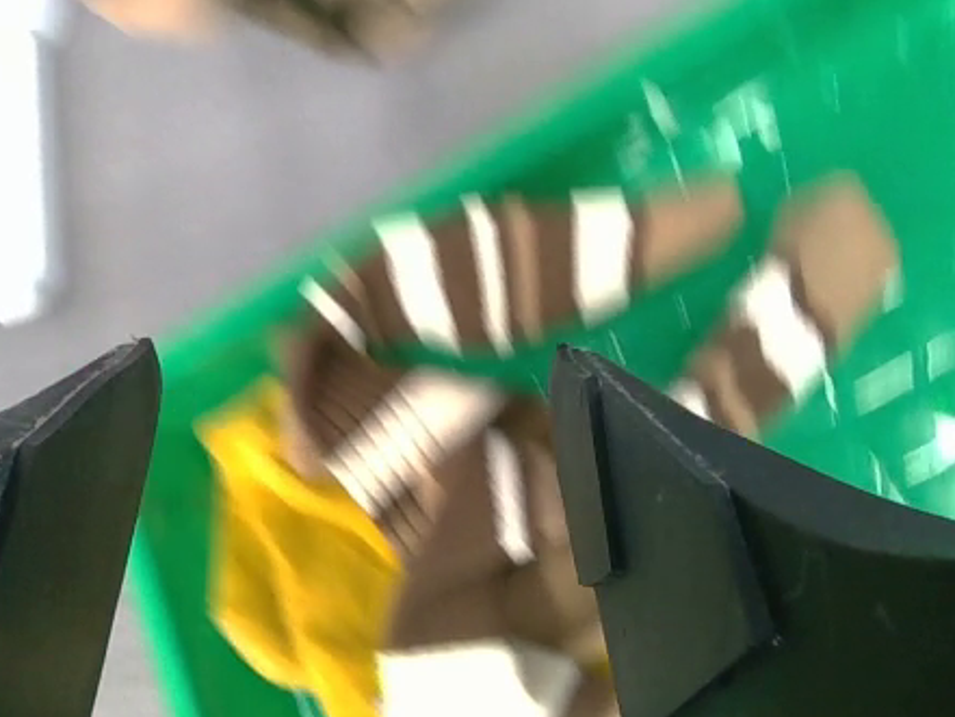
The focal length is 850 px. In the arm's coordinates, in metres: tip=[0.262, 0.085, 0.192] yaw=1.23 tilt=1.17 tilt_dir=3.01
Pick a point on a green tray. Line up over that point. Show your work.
Green tray: pixel (888, 55)
Where the gripper would land: (578, 437)
Offset right in the image ≈ 0.116 m
Offset up in the image ≈ 0.128 m
Image right, in the arm's axes = (cos(yaw), sin(yaw)) = (cos(1.23), sin(1.23)) = (0.334, 0.942)
Image up, in the arm's axes = (-sin(yaw), cos(yaw)) = (-0.942, 0.334)
Move = offset right × image right + offset up × image up = 0.116 × (0.334, 0.942) + 0.128 × (-0.942, 0.334) = (-0.082, 0.152) m
Goal = tip + move = (0.262, 0.085) + (-0.082, 0.152) = (0.180, 0.237) m
Length of the move = √((-0.082)² + 0.152²) = 0.173 m
Lined up to begin with (within 0.02 m)? 0.173 ≥ 0.02, so no
